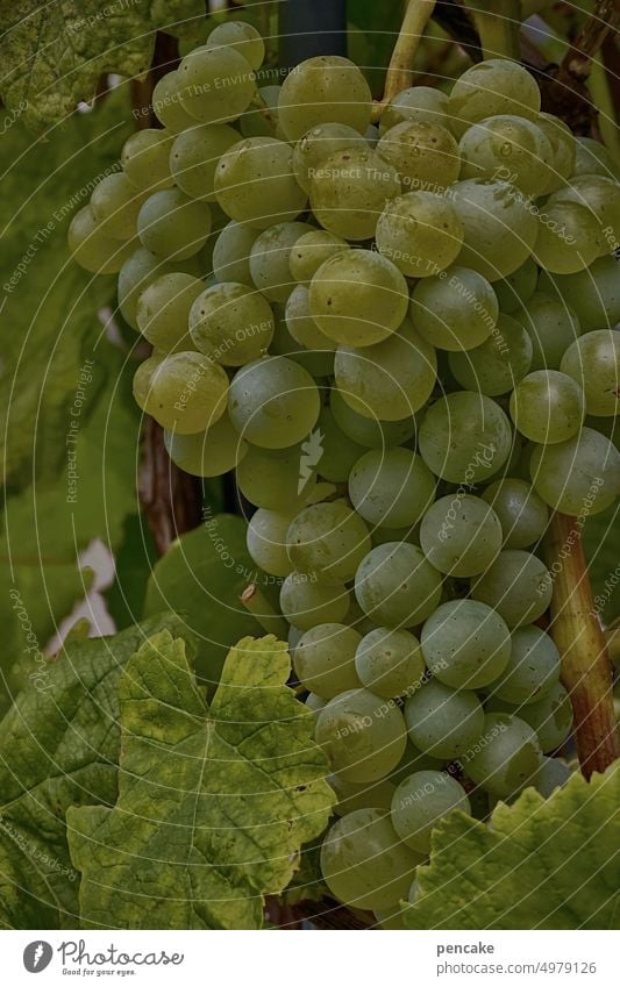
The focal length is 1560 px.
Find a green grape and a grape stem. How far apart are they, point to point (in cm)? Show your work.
Green grape: at (494, 226), depth ≈ 23.8 cm
Grape stem: at (582, 648), depth ≈ 25.5 cm
Gap across the image ≈ 6.8 cm
Depth gap = 25.5 − 23.8 = 1.7 cm
Distance = √(gap across the image² + depth gap²) = √(6.8² + 1.7²) = 7.0 cm
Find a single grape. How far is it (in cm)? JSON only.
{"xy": [366, 860], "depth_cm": 25.2}
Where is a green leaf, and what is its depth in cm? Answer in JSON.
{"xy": [202, 794], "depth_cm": 26.9}
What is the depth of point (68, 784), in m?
0.28
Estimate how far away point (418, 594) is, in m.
0.24
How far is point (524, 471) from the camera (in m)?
0.25
